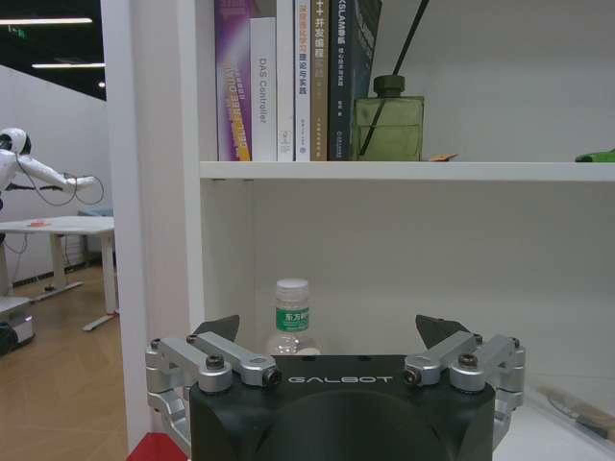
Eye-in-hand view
I want to know how far the spot at (580, 51) is from the camera. Report lengths in mm.
574
Which is further off, the spot at (546, 26) or the spot at (78, 166)?
spot at (78, 166)
Between the spot at (238, 91) and the spot at (86, 429), what's closest to the camera?
spot at (238, 91)
Camera distance of the spot at (87, 165)? Report lengths in mm.
4428
Calculate the distance from the spot at (86, 429) to the spot at (238, 91). Report lengths in mm.
1800
how far apart the spot at (251, 91) and the spot at (580, 51)
Report lengths in mm.
513
Camera distance of the spot at (251, 91)? Report lengths in mm.
454
Distance, the spot at (87, 165) to the spot at (546, 26)? Report lengths in mm.
4891
